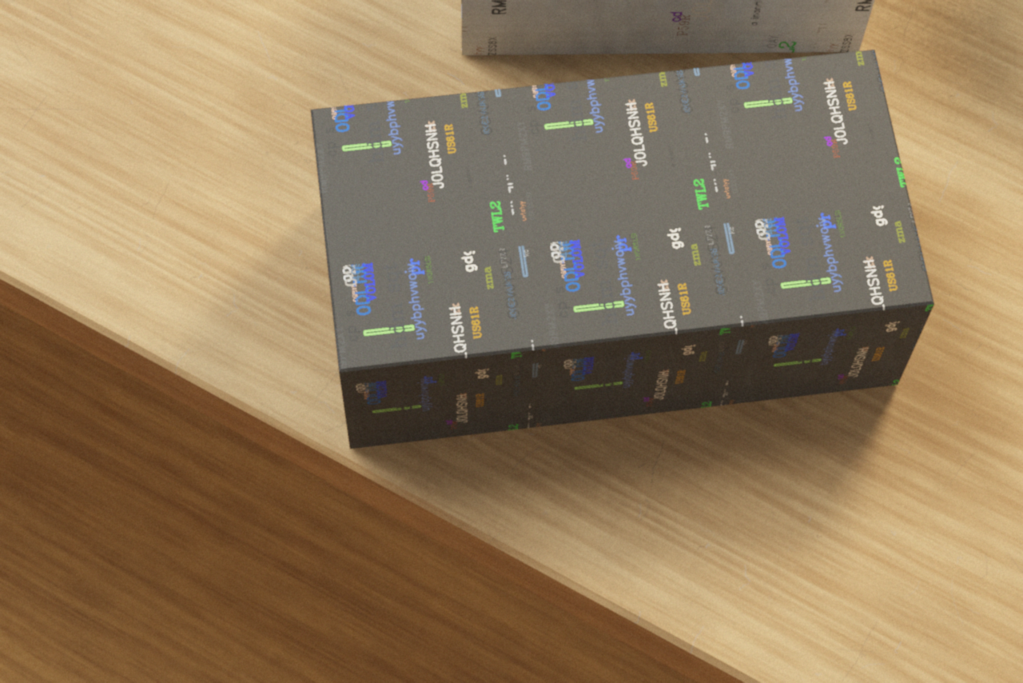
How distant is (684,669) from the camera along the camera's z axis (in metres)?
0.702

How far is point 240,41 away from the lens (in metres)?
0.772

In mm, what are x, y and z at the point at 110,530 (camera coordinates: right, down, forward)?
(-254, 120, 1373)

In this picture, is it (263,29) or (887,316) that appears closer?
(887,316)

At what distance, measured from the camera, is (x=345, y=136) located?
2.240ft

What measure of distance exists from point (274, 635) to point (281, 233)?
0.648m

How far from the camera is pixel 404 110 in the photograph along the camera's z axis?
2.254ft

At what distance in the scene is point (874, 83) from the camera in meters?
0.694

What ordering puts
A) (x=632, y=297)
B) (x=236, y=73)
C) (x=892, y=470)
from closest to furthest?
(x=632, y=297), (x=892, y=470), (x=236, y=73)

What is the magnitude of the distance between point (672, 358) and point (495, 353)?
59 millimetres

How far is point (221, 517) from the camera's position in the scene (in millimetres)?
1378

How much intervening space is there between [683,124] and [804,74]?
43 millimetres

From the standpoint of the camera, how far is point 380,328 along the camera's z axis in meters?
0.656

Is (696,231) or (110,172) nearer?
(696,231)

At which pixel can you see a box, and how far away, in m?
(617, 247), 0.668 m

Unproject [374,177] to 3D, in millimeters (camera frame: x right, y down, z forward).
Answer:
(-43, -51, 677)

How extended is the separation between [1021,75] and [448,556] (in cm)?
67.8

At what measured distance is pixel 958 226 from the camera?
2.446ft
